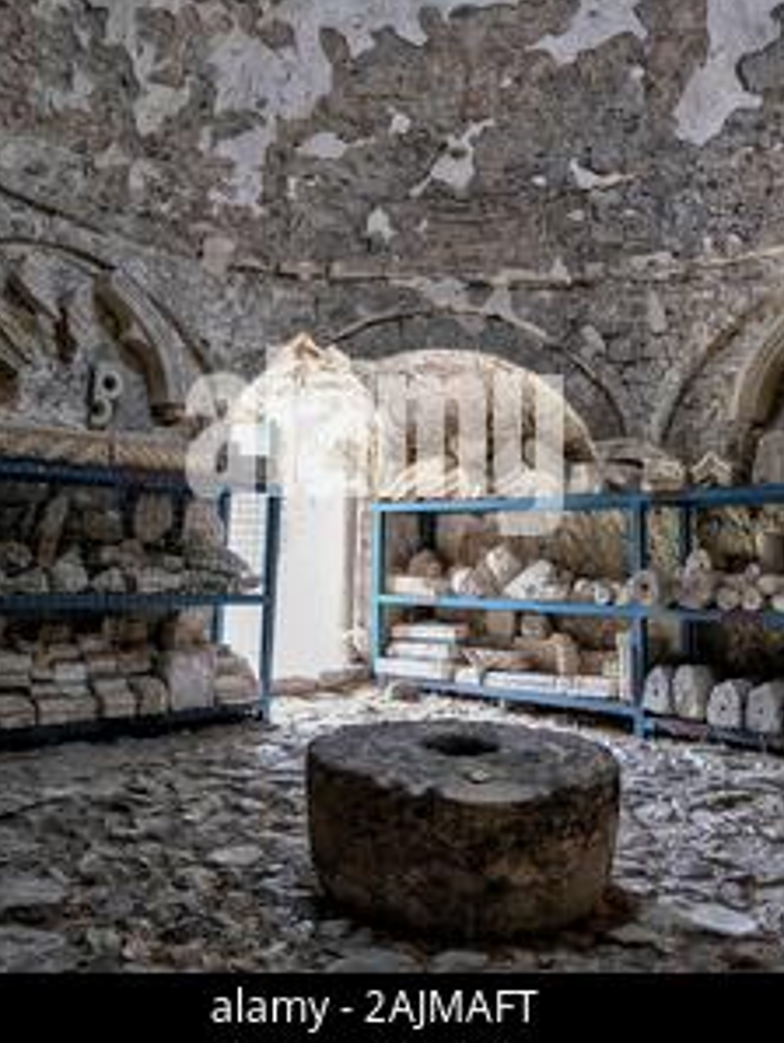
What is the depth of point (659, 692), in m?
6.582
